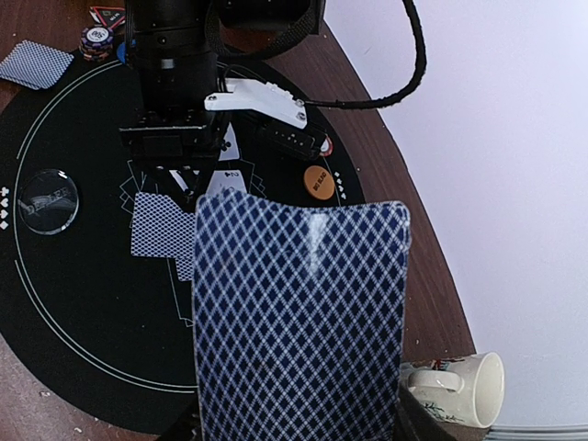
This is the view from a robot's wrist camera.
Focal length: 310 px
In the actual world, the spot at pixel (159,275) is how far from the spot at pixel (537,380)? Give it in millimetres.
661 millimetres.

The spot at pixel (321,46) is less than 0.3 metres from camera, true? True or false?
False.

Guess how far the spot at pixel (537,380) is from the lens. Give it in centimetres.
42.0 centimetres.

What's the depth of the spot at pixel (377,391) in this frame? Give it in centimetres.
6.7 centimetres.

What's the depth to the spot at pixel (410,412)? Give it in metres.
0.063 metres.

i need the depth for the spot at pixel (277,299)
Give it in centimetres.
6.9 centimetres.

